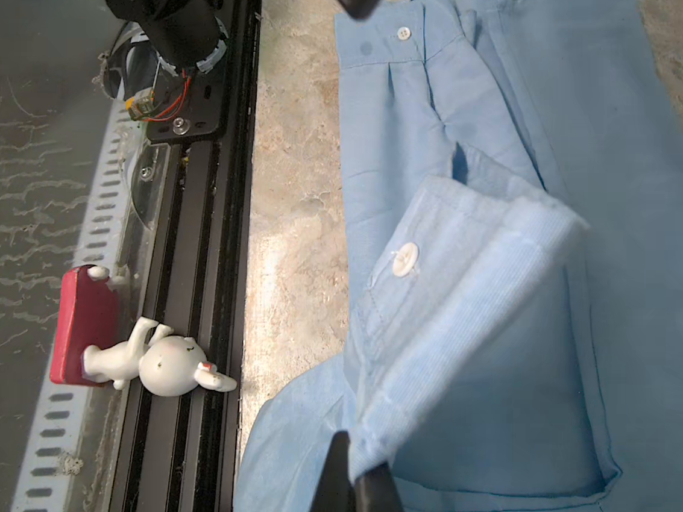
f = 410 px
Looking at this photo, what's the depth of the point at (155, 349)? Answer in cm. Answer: 26.5
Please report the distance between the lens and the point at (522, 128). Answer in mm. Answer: 307
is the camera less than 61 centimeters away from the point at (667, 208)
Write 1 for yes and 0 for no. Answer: 1
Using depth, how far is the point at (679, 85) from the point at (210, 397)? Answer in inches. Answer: 16.8
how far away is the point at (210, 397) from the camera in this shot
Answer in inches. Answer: 11.5
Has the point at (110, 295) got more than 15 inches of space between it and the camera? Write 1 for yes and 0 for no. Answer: 0
